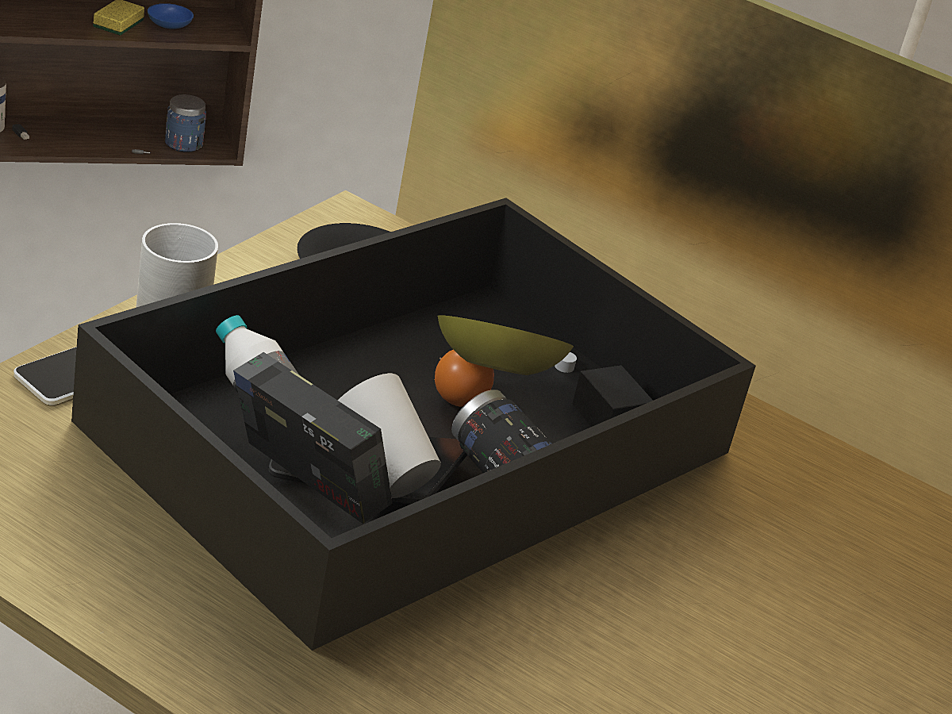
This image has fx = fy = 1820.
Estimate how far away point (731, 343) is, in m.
2.327
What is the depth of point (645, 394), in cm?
202.1
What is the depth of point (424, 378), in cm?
205.4
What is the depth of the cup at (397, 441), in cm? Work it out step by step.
True size ~ 11.9 cm
Edge pixels: (364, 381), (422, 485)
Size in the image = sqrt((422 - 364)**2 + (485 - 381)**2) = 119 px
Distance = focal length * true size / size in the image = 1820 * 11.9 / 119 = 182.0 cm
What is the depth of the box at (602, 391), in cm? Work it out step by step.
True size ~ 7.3 cm
Edge pixels: (573, 404), (633, 379)
Size in the image = sqrt((633 - 573)**2 + (404 - 379)**2) = 65 px
Distance = focal length * true size / size in the image = 1820 * 7.3 / 65 = 204.4 cm
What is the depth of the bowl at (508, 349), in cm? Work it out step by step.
True size ~ 12.7 cm
Edge pixels: (443, 334), (560, 361)
Size in the image = sqrt((560 - 443)**2 + (361 - 334)**2) = 120 px
Distance = focal length * true size / size in the image = 1820 * 12.7 / 120 = 192.6 cm
